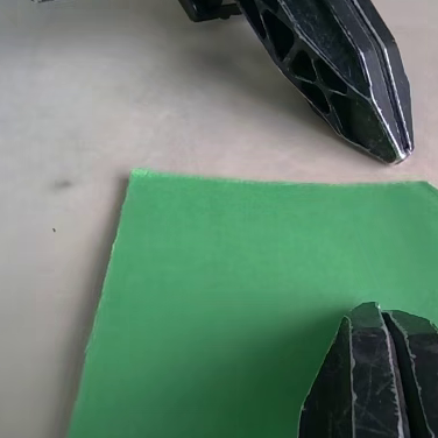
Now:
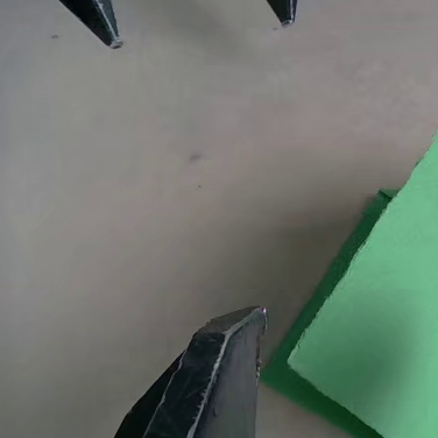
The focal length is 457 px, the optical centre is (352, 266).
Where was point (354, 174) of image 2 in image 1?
hidden
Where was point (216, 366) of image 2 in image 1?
on the gripper
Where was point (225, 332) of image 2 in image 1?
on the gripper
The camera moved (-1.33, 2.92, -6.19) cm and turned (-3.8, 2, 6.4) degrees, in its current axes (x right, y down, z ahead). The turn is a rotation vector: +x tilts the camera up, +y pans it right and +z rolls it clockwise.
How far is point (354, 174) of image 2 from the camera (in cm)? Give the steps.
Same point in image 1: hidden, so can't triangulate
Depth by eye ≈ 21.5 cm
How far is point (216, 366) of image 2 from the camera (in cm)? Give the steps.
Same point in image 1: it moves with the camera, so can't triangulate
Depth by eye ≈ 7.0 cm
